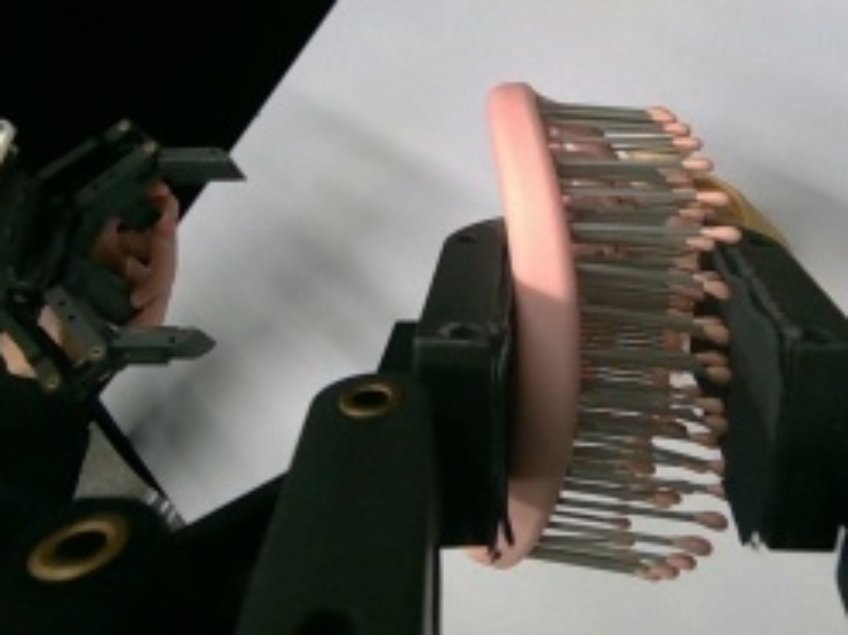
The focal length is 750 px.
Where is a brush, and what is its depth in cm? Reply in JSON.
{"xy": [616, 197], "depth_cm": 9.8}
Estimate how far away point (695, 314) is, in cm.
9.5
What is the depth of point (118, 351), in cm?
34.7
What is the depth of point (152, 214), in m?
0.421
